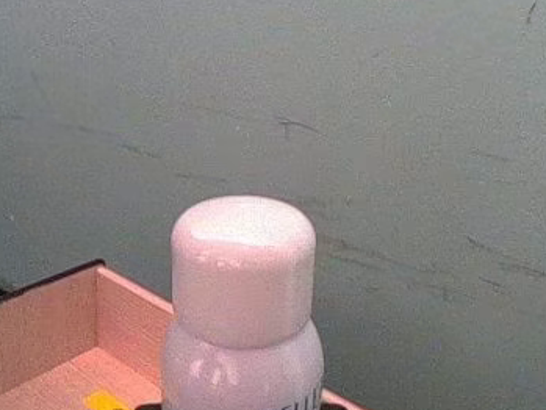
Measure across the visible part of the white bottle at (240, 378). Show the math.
Physical size ≈ 3.6 cm
Edges: (163, 378), (321, 378)
Size in the image = 321 - 163 = 158 px
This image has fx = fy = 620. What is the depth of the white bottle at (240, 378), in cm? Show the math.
Depth = focal length * physical size / size in the image = 620 * 3.6 / 158 = 14.1 cm
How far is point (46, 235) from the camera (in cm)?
52.1
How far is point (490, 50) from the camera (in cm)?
25.7
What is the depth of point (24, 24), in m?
0.451
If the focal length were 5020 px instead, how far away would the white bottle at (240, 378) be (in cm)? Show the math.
Depth = focal length * physical size / size in the image = 5020 * 3.6 / 158 = 114.4 cm
